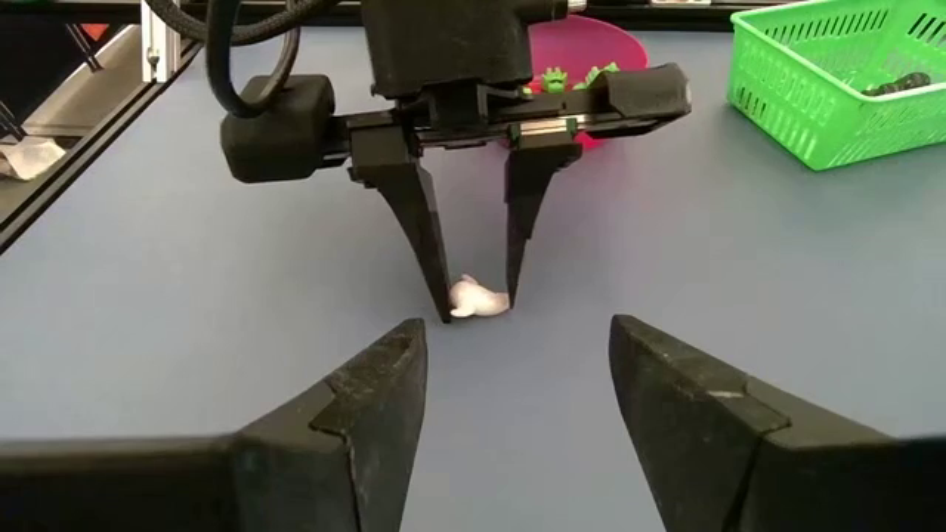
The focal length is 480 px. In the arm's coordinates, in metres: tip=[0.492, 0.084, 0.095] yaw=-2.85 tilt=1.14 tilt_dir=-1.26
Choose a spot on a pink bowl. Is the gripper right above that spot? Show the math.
Pink bowl: at (577, 43)
Going straight down, the gripper lands at: (506, 494)
Offset right in the picture ≈ 0.063 m
Offset up in the picture ≈ 0.287 m
Picture right, in the arm's axes = (cos(yaw), sin(yaw)) = (cos(-2.85), sin(-2.85)) = (-0.958, -0.287)
Picture up, in the arm's axes = (-sin(yaw), cos(yaw)) = (0.287, -0.958)
Move = offset right × picture right + offset up × picture up = 0.063 × (-0.958, -0.287) + 0.287 × (0.287, -0.958) = (0.022, -0.293) m
New position = tip + move = (0.492, 0.084) + (0.022, -0.293) = (0.514, -0.209) m
Distance to move = √(0.022² + (-0.293)²) = 0.294 m
Lined up (within 0.02 m)? 0.294 ≥ 0.02, so no
